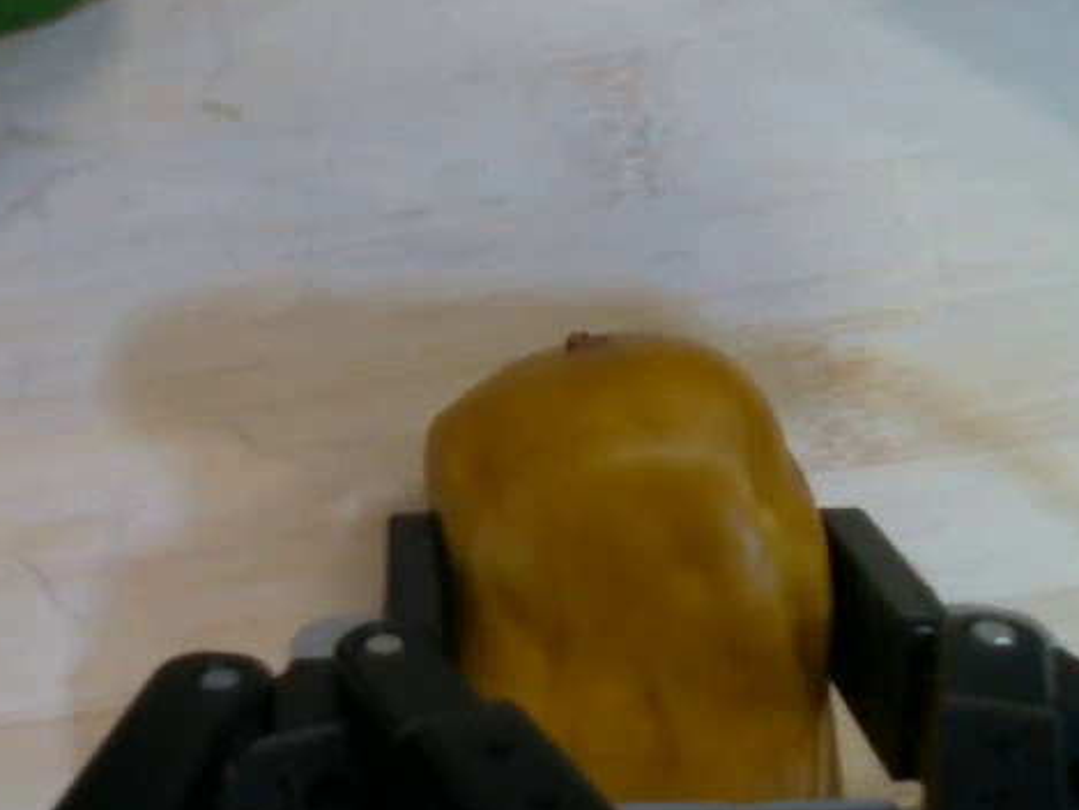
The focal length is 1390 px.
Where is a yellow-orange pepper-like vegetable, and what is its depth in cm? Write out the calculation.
Location: (638, 564)
Edges: (454, 574), (829, 563)
Size in the image = √((829 − 454)² + (574 − 563)²) = 375 px
Physical size ≈ 4.3 cm
Depth = focal length × physical size ÷ size in the image = 1390 × 4.3 ÷ 375 = 15.9 cm
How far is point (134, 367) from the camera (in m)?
0.221
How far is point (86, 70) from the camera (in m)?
0.221
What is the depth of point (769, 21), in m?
0.210
